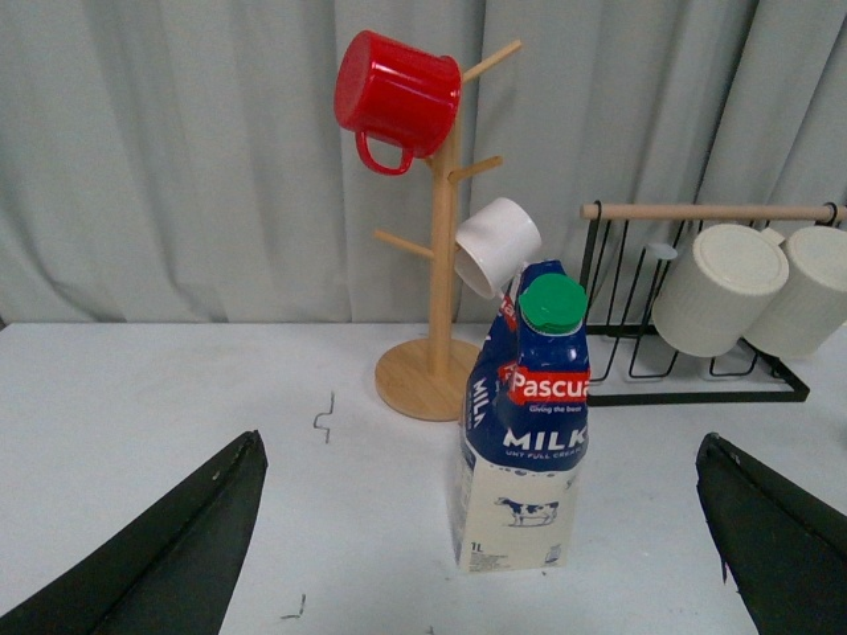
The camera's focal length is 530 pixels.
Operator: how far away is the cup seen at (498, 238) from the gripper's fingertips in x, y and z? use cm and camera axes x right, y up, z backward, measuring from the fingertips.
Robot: (5.6, 9.7, -35.9)
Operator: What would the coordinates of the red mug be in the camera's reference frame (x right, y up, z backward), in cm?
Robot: (-1.7, 15.6, -35.3)
